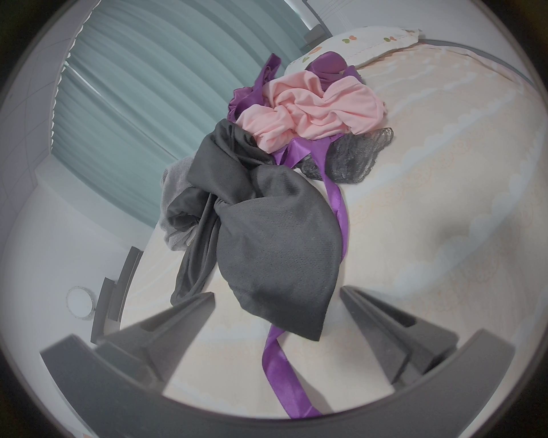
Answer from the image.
(1) How much more remote from the camera is the spot at pixel (244, 170) than the spot at pixel (229, 243)?
Solution: The spot at pixel (244, 170) sits 2.8 cm further back.
(2) Using depth, how far is the spot at pixel (264, 246) from the spot at pixel (284, 204)?
Solution: The distance is about 3.9 cm.
(3) Does the spot at pixel (315, 299) appear closer to the camera than the spot at pixel (264, 246) in this picture?
Solution: yes
(4) between the spot at pixel (195, 185) and the spot at pixel (166, 229) which is further from camera
Solution: The spot at pixel (166, 229) sits farther back.
(5) Measure the spot at pixel (229, 243) to the spot at pixel (195, 185), straight line.
Solution: 11.7 cm
(6) Estimate the distance between the camera and the spot at pixel (284, 204).
Solution: It's 12.3 cm away.
